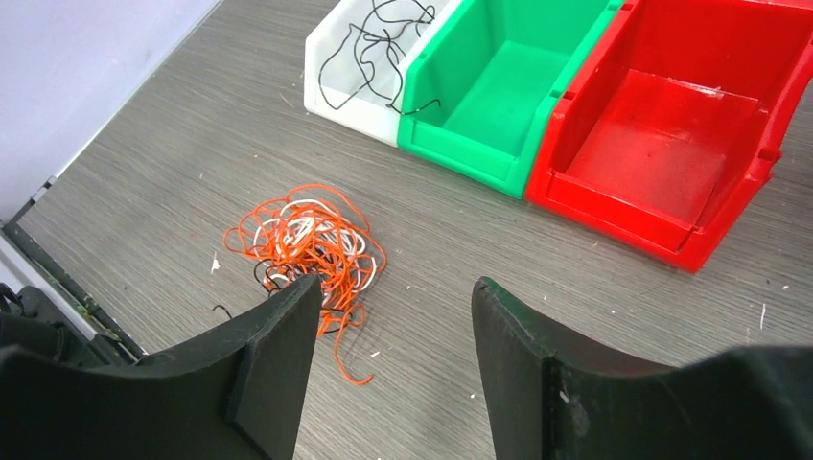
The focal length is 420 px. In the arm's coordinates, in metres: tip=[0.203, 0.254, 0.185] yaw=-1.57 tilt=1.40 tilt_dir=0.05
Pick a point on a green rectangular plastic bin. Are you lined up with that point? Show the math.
Green rectangular plastic bin: at (498, 64)
Going straight down, the gripper lands at: (467, 375)
Error right in the picture: about 0.057 m
Error up in the picture: about 0.288 m
Picture right, in the arm's axes = (cos(yaw), sin(yaw)) = (cos(-1.57), sin(-1.57)) = (0.001, -1.000)
Picture up, in the arm's axes = (-sin(yaw), cos(yaw)) = (1.000, 0.001)
Move = error right * picture right + error up * picture up = 0.057 * (0.001, -1.000) + 0.288 * (1.000, 0.001) = (0.288, -0.057) m
Goal = tip + move = (0.203, 0.254) + (0.288, -0.057) = (0.491, 0.197) m
Distance to move = sqrt(0.288^2 + (-0.057)^2) = 0.294 m
Lined up (within 0.02 m)? 0.294 >= 0.02, so no
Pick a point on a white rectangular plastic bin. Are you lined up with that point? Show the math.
White rectangular plastic bin: at (345, 50)
Going straight down, the gripper lands at: (467, 375)
Error right in the picture: about -0.083 m
Error up in the picture: about 0.297 m
Picture right, in the arm's axes = (cos(yaw), sin(yaw)) = (cos(-1.57), sin(-1.57)) = (0.001, -1.000)
Picture up, in the arm's axes = (-sin(yaw), cos(yaw)) = (1.000, 0.001)
Move = error right * picture right + error up * picture up = -0.083 * (0.001, -1.000) + 0.297 * (1.000, 0.001) = (0.297, 0.083) m
Goal = tip + move = (0.203, 0.254) + (0.297, 0.083) = (0.500, 0.337) m
Distance to move = sqrt(0.297^2 + 0.083^2) = 0.308 m
Lined up (within 0.02 m)? 0.308 >= 0.02, so no
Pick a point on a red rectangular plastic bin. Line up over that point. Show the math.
Red rectangular plastic bin: at (670, 119)
Going straight down, the gripper lands at: (467, 375)
Error right in the picture: about 0.182 m
Error up in the picture: about 0.186 m
Picture right, in the arm's axes = (cos(yaw), sin(yaw)) = (cos(-1.57), sin(-1.57)) = (0.001, -1.000)
Picture up, in the arm's axes = (-sin(yaw), cos(yaw)) = (1.000, 0.001)
Move = error right * picture right + error up * picture up = 0.182 * (0.001, -1.000) + 0.186 * (1.000, 0.001) = (0.186, -0.182) m
Goal = tip + move = (0.203, 0.254) + (0.186, -0.182) = (0.389, 0.072) m
Distance to move = sqrt(0.186^2 + (-0.182)^2) = 0.260 m
Lined up before the move (within 0.02 m)? 0.260 >= 0.02, so no
